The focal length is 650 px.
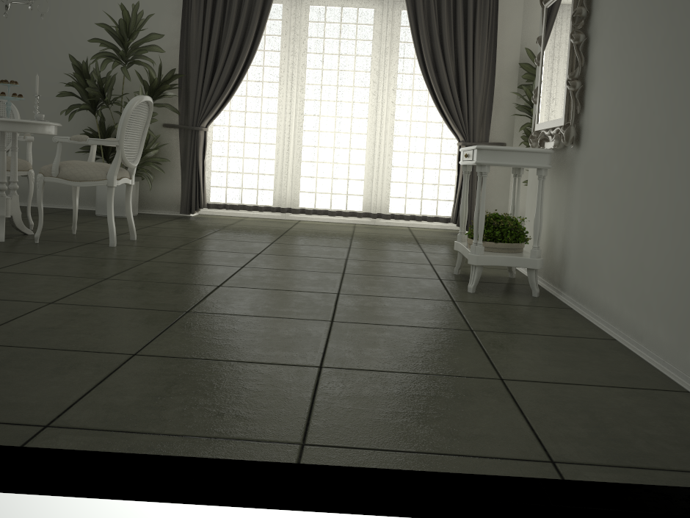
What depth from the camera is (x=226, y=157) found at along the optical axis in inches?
271

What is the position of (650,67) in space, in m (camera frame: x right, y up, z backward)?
(1.22, 0.76, -2.53)

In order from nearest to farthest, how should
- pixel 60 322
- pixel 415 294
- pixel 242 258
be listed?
1. pixel 60 322
2. pixel 415 294
3. pixel 242 258

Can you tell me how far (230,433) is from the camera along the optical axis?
1.61m

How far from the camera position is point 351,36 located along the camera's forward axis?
6630 millimetres

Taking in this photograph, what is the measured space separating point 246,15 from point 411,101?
1.91 m

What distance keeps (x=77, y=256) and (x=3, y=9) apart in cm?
429

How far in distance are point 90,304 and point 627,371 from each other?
7.04 ft

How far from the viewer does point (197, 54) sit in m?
6.50

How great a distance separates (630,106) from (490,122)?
3.90 meters

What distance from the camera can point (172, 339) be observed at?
2.36m

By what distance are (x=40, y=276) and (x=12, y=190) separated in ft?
5.48

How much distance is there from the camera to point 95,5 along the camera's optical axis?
6.70 m

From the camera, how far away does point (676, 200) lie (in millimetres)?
2292

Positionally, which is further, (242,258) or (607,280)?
(242,258)

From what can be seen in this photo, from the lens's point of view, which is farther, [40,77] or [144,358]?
[40,77]

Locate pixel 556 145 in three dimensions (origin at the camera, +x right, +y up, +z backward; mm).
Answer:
(1182, 632, -3585)

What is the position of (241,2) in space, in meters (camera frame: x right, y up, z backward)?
(-1.07, 2.63, -6.49)

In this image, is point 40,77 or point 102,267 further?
point 40,77

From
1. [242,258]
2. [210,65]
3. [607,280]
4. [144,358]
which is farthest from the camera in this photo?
[210,65]

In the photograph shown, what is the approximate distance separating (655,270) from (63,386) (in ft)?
6.78

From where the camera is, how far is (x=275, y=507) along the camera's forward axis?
148cm

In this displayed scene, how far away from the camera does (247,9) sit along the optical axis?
6.42 m
